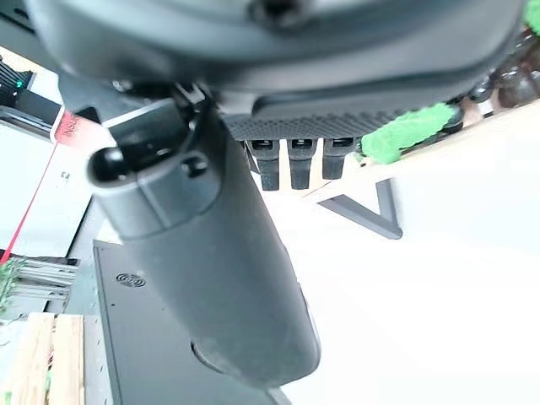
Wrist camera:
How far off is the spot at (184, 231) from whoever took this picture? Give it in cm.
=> The depth of the spot at (184, 231) is 5.6 cm.
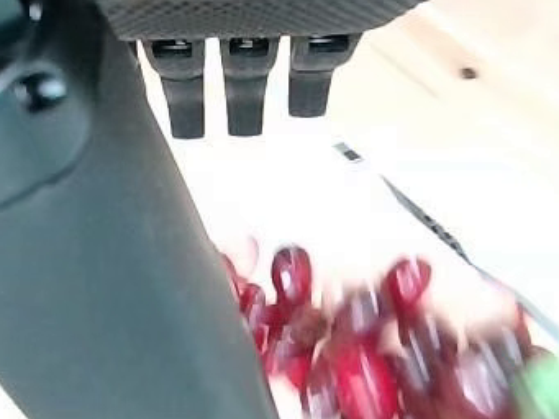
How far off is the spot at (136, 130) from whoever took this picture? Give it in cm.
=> The depth of the spot at (136, 130) is 6.0 cm.
